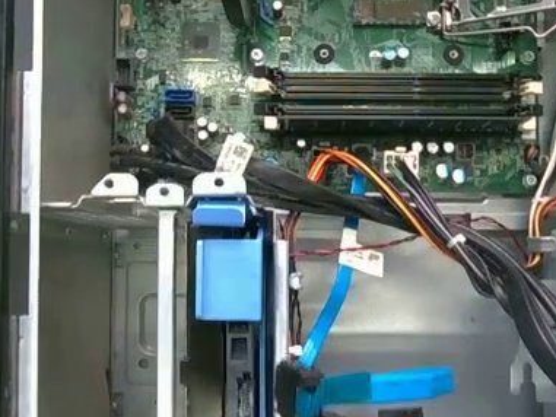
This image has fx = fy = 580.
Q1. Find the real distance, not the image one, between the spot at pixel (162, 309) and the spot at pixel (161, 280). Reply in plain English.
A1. Estimated: 0.010 meters.

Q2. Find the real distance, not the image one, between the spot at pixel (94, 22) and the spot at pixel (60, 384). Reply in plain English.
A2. Estimated: 0.179 meters.

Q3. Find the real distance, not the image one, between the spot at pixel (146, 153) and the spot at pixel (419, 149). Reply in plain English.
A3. Estimated: 0.151 meters.

